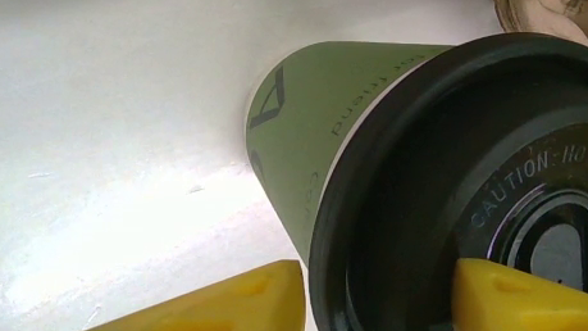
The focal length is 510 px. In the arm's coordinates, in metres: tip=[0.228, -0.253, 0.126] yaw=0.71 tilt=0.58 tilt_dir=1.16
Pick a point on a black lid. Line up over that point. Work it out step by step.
Black lid: pixel (510, 163)
Going straight down, the gripper lands at: (378, 285)
Gap right in the image ≈ 0.022 m
Gap up in the image ≈ 0.022 m
Image right, in the arm's axes = (cos(yaw), sin(yaw)) = (cos(0.71), sin(0.71)) = (0.758, 0.652)
Image up, in the arm's axes = (-sin(yaw), cos(yaw)) = (-0.652, 0.758)
Move = gap right · image right + gap up · image up = 0.022 · (0.758, 0.652) + 0.022 · (-0.652, 0.758) = (0.002, 0.031) m
New position = tip + move = (0.228, -0.253) + (0.002, 0.031) = (0.230, -0.222) m
Length of the move = √(0.002² + 0.031²) = 0.031 m
Lined up already (within 0.02 m)? 0.031 ≥ 0.02, so no
